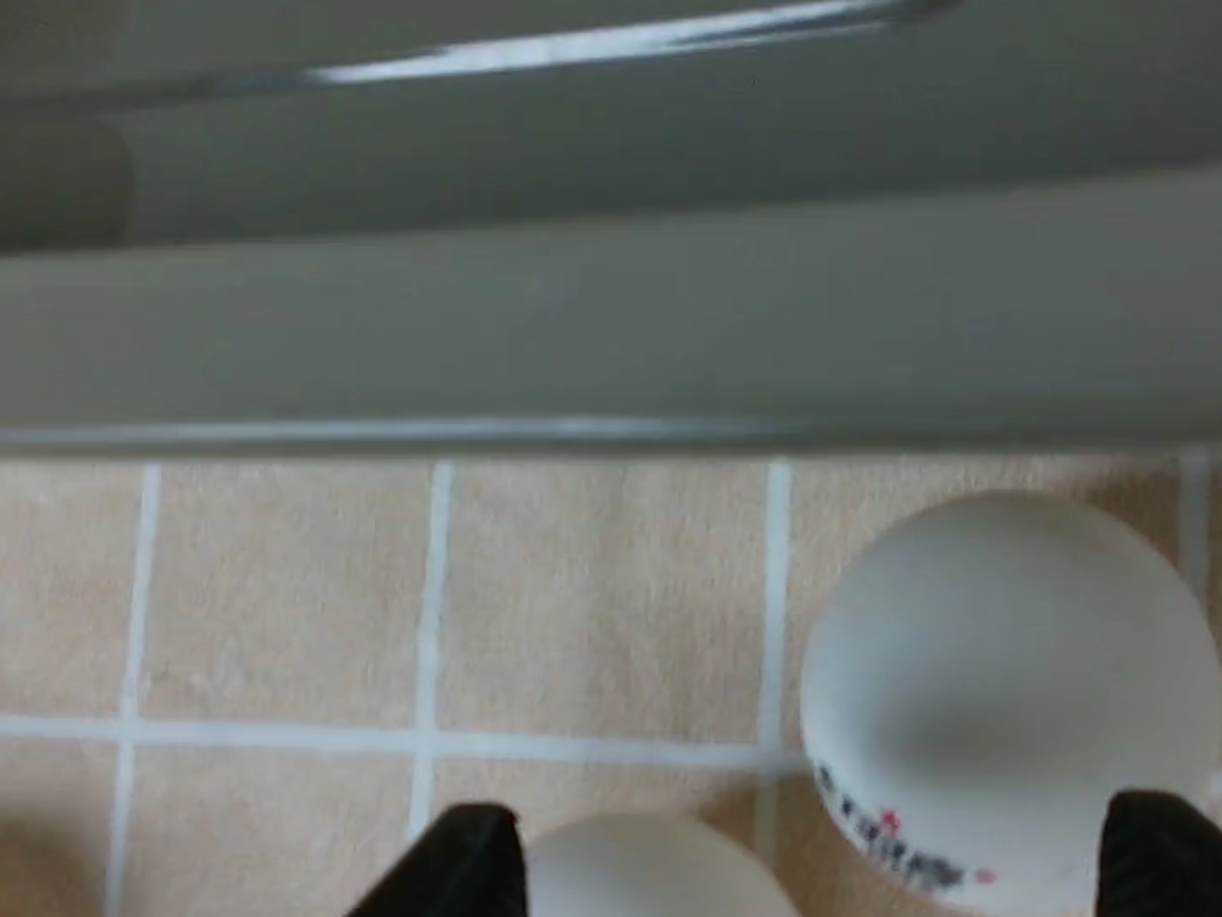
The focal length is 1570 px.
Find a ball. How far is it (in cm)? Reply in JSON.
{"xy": [1014, 683], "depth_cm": 13.5}
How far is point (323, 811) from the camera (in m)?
0.204
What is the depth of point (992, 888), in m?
0.138
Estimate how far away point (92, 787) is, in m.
0.219
